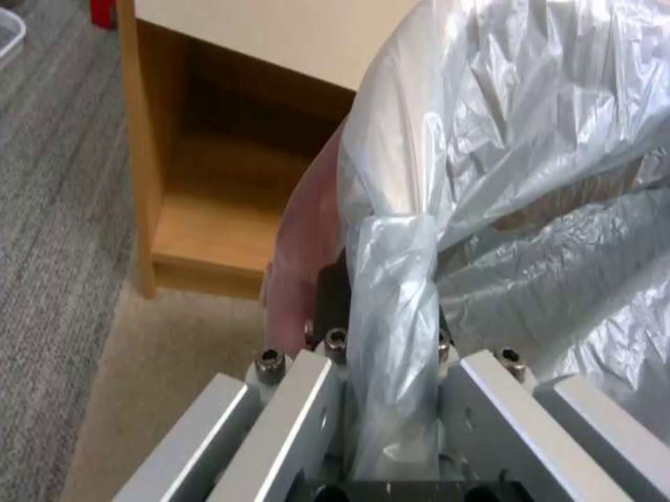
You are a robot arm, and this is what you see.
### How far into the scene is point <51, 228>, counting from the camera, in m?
Around 0.420 m.

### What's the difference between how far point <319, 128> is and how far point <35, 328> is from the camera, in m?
Around 0.254 m.

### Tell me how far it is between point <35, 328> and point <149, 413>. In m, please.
Around 0.139 m.

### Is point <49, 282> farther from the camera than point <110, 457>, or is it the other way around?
Point <49, 282>.

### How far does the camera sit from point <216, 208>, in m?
Around 0.440 m.

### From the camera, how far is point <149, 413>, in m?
Around 0.362 m.

